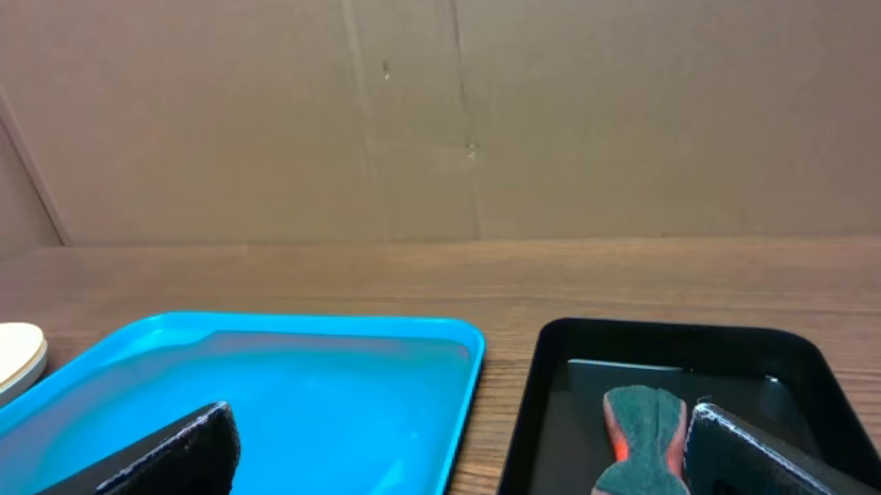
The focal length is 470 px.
Compared with the jaws, the sponge at pixel column 639, row 491 is off to the right.
In the camera picture, the jaws need to travel toward the sponge at pixel column 639, row 491 by going down.
The sponge at pixel column 639, row 491 lies ahead of the gripper tips, along the gripper axis, by 4.1 in.
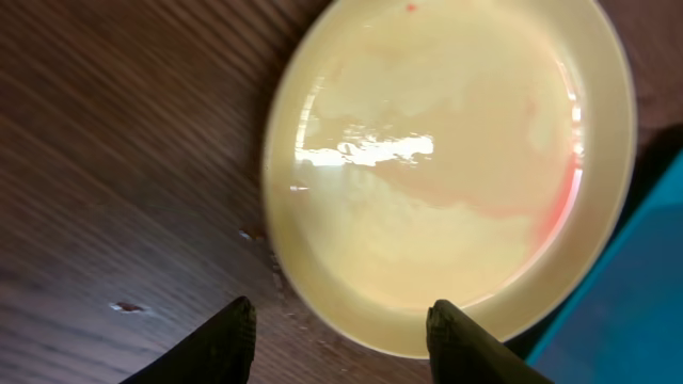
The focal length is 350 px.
Compared with the jaws, the yellow plate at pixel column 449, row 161 is off to the right.
The yellow plate lies ahead of the gripper tips, along the gripper axis, by 3.9 in.
